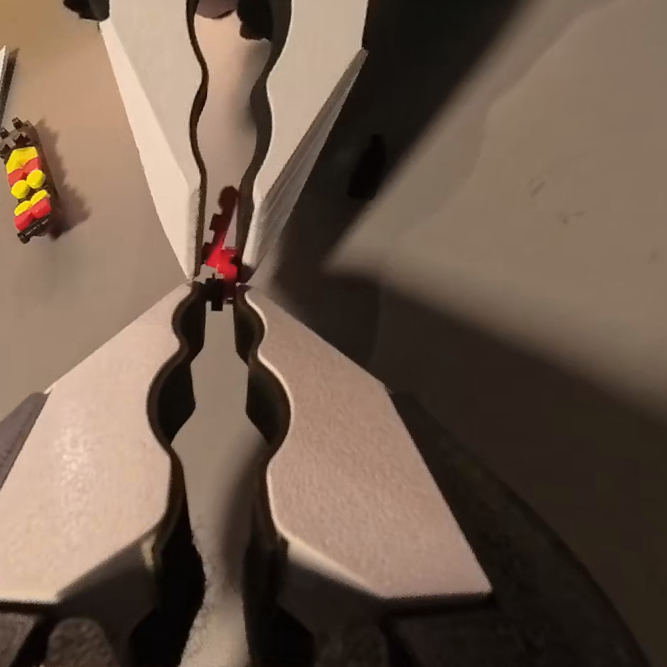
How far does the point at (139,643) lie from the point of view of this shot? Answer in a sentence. The point at (139,643) lies at roughly 13.5 cm from the camera.
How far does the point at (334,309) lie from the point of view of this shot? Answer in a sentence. The point at (334,309) lies at roughly 16.8 cm from the camera.
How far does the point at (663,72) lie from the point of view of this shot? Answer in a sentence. The point at (663,72) lies at roughly 18.0 cm from the camera.
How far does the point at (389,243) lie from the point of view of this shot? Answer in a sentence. The point at (389,243) lies at roughly 17.4 cm from the camera.
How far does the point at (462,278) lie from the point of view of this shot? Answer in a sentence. The point at (462,278) lies at roughly 16.4 cm from the camera.
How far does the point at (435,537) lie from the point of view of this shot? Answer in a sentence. The point at (435,537) lies at roughly 7.5 cm from the camera.
